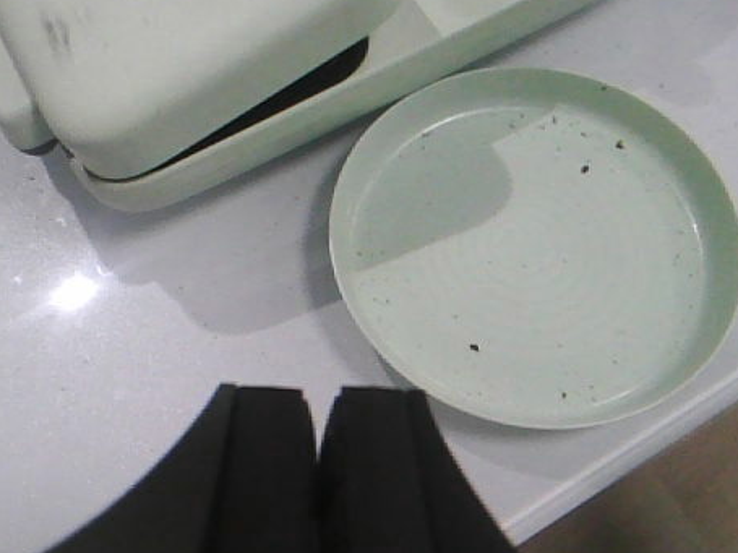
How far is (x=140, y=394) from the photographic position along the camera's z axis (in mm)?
355

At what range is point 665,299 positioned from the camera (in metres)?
0.369

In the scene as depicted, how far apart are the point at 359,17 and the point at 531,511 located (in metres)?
0.215

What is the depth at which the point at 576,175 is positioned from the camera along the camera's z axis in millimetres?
397

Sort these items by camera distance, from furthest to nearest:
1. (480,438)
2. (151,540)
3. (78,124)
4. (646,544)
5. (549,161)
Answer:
(646,544)
(549,161)
(480,438)
(78,124)
(151,540)

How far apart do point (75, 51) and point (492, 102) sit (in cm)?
20.6

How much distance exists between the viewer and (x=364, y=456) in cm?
9.6

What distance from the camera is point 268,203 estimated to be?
1.302ft

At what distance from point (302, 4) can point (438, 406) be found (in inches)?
7.04

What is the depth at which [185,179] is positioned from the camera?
345 millimetres

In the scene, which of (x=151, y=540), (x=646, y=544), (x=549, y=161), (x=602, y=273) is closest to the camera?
(x=151, y=540)

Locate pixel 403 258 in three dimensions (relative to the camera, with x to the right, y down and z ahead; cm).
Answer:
(1.6, -0.8, 37.8)

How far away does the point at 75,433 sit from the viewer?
347 mm

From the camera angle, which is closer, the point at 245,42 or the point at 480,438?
the point at 245,42

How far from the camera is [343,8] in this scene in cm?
31.2

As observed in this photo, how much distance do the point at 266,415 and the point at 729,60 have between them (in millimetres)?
409

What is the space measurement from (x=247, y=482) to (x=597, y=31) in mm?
409

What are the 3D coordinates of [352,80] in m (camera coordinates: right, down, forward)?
(-0.007, -0.088, 0.357)

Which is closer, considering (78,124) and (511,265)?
(78,124)

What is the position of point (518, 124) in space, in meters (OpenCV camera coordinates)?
(0.076, -0.078, 0.410)

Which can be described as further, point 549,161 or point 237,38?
point 549,161

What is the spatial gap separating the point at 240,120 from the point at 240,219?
0.214ft

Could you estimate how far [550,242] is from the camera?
38.2 centimetres
